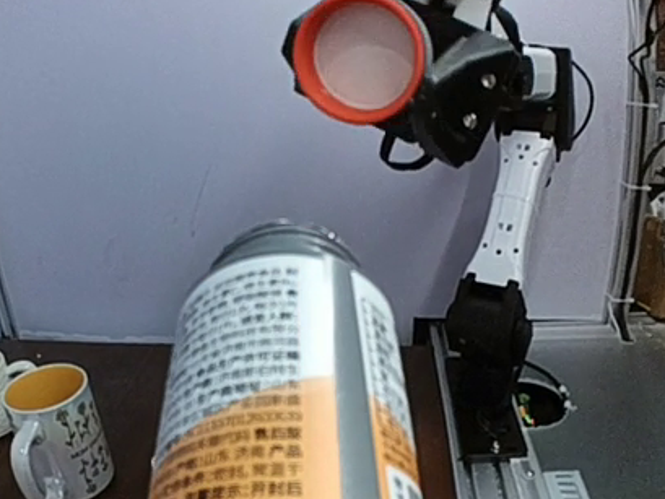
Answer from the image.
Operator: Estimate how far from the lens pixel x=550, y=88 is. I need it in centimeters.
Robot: Roughly 56.0 cm
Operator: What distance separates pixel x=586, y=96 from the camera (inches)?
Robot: Roughly 26.7 in
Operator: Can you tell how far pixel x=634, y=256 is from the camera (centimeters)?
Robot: Roughly 72.7 cm
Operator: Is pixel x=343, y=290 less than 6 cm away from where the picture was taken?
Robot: No
